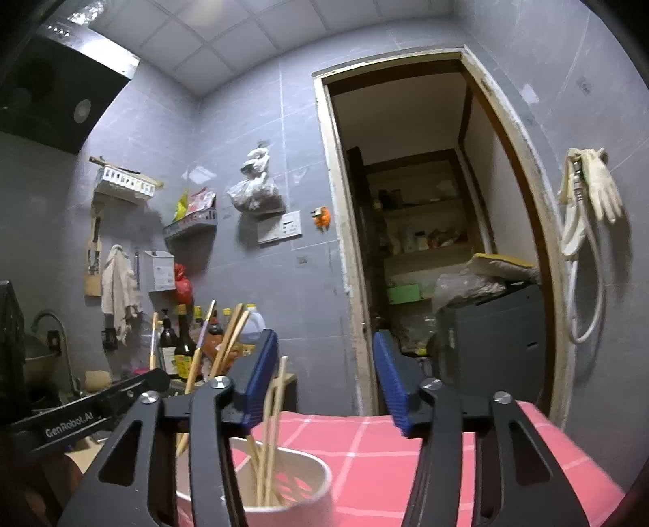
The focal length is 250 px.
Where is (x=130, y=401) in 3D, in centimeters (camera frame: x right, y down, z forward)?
(-12.7, 8.7, 11.1)

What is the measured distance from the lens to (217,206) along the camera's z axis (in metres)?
0.985

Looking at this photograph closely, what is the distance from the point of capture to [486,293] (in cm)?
100.1

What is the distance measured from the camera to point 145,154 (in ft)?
2.755

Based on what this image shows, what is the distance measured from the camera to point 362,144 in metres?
1.853

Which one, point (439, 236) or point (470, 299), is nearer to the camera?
point (470, 299)

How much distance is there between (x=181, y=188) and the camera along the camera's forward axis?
105.8 centimetres

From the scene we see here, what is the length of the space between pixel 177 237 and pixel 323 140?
2.449 ft

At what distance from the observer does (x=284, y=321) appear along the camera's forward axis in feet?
2.715

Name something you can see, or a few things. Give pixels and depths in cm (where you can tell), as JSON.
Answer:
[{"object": "doorway", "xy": [426, 243], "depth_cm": 191.8}, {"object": "hose", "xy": [599, 283]}]

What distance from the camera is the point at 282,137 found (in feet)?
2.962

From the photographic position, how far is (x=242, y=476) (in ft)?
0.410

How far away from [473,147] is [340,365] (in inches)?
67.75

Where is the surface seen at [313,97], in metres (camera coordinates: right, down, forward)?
(-0.036, -0.736, 0.877)

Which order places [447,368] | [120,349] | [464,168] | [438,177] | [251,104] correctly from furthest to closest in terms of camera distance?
[438,177], [464,168], [447,368], [251,104], [120,349]

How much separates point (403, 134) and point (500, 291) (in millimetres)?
1433

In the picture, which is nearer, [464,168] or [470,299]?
[470,299]

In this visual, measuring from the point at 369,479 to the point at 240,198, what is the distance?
2.818 feet
